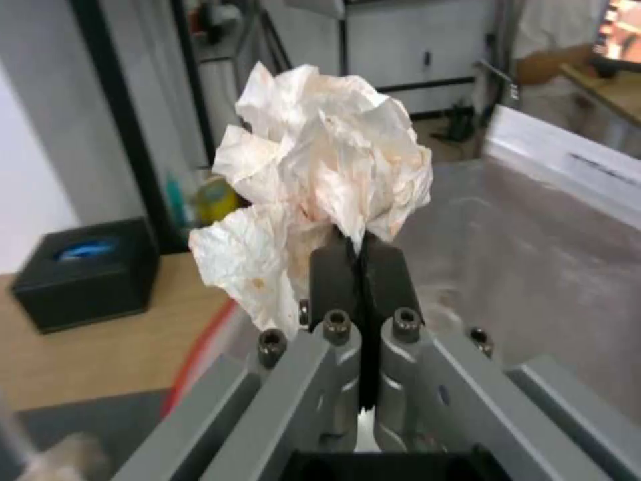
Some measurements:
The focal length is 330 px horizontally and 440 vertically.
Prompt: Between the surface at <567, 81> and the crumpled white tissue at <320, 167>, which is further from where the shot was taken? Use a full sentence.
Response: Of the crumpled white tissue at <320, 167> and the surface at <567, 81>, the more distant from the viewpoint is the surface at <567, 81>.

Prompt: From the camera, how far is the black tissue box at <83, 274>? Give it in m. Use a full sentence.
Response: Along the camera's viewing axis, the black tissue box at <83, 274> is 0.584 m out.

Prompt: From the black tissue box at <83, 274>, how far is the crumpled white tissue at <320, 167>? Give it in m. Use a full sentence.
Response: The Euclidean distance from the black tissue box at <83, 274> to the crumpled white tissue at <320, 167> measures 0.628 m.

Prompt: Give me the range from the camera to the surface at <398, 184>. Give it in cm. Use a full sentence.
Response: From where the picture was taken, the surface at <398, 184> is about 13.8 cm away.

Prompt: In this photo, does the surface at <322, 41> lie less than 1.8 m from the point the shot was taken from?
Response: Nope

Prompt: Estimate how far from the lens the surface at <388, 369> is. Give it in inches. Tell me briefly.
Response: The surface at <388, 369> sits 3.7 in from the camera.

